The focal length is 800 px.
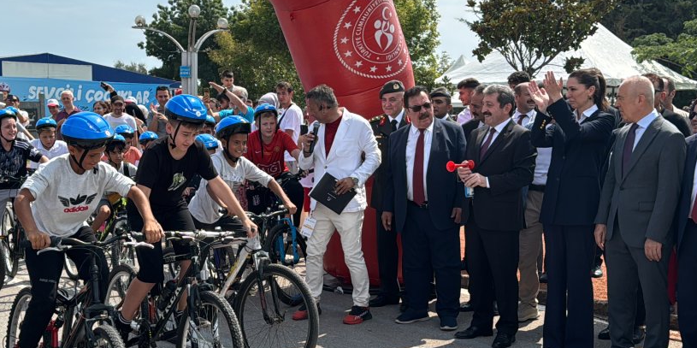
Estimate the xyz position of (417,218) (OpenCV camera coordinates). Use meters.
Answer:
(0.62, 0.40, 7.33)

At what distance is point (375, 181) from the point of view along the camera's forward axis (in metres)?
7.90

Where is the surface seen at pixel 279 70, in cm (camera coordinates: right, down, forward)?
(-402, -600, 4629)

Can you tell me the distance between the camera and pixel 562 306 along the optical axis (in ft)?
20.9

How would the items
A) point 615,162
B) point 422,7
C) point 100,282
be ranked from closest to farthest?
point 100,282 < point 615,162 < point 422,7

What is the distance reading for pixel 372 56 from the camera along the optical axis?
27.6 ft

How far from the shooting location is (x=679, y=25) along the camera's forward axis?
1883 inches

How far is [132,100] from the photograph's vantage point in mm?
14186

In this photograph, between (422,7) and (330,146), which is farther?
(422,7)

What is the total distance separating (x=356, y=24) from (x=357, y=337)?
3.25 meters

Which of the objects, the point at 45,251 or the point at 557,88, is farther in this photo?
the point at 557,88

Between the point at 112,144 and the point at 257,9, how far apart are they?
39.6 meters

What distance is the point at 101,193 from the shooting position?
4.91m

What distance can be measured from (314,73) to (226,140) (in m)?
1.84

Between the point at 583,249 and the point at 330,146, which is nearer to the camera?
the point at 583,249

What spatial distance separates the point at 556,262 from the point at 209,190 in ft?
9.03

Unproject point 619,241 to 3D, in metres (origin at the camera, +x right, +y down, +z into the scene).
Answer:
(1.94, 0.49, 5.96)

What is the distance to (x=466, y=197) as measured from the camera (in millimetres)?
6915

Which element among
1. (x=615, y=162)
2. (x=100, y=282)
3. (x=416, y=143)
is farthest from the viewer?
(x=416, y=143)

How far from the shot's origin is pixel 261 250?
18.1 ft

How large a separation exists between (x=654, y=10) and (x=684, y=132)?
4391cm

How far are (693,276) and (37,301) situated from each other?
169 inches

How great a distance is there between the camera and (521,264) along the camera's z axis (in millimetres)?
7265
